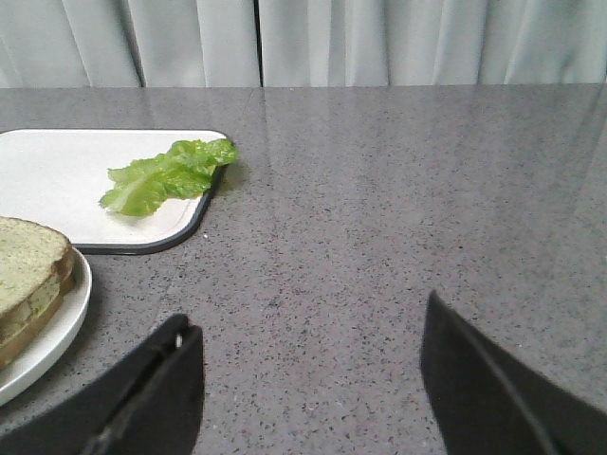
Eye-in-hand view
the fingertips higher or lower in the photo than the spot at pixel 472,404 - higher
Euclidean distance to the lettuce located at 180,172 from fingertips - 15.3 inches
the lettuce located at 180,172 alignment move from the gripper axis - 5.0 inches to the left; 2.1 inches down
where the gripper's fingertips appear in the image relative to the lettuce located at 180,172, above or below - below
